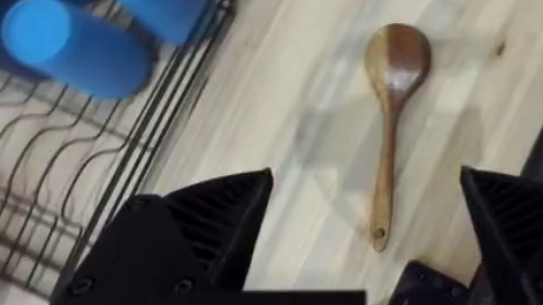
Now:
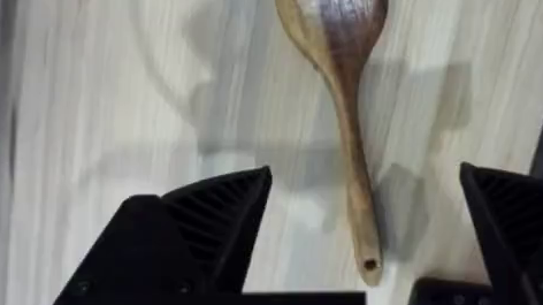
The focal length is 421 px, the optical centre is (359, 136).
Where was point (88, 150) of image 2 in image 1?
[236, 109]
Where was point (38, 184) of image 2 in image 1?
[203, 122]
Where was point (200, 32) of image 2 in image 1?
[318, 61]
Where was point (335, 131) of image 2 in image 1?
[379, 138]
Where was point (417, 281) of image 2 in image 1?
[410, 261]
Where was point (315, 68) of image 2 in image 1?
[377, 95]
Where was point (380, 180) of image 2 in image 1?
[400, 179]
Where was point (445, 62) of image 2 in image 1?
[462, 108]
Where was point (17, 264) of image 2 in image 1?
[173, 165]
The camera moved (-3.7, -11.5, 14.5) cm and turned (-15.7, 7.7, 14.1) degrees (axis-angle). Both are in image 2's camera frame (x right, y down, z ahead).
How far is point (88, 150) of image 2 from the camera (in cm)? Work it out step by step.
In image 1: (236, 109)
Lens distortion: small
Without the rotation = (236, 109) rotated by (15.7, -7.7, -14.1) degrees = (146, 27)
Parallax in y = 27 - 150 = -123 px
Pixels from centre = 27 - 136 = -109 px
Depth = (focal length * move down - pixels from centre * move ahead) / parallax = (421 * (-11.5) - (-109) * 14.5) / (-123) = (-4841.5 - (-1580.5)) / (-123) = -3261 / (-123) = 26.5 cm
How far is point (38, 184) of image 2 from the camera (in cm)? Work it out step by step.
In image 1: (203, 122)
Lens distortion: small
Without the rotation = (203, 122) rotated by (15.7, -7.7, -14.1) degrees = (114, 50)
Parallax in y = 50 - 184 = -134 px
Pixels from centre = 50 - 136 = -86 px
Depth = (focal length * move down - pixels from centre * move ahead) / parallax = (421 * (-11.5) - (-86) * 14.5) / (-134) = (-4841.5 - (-1247)) / (-134) = -3594.5 / (-134) = 26.8 cm
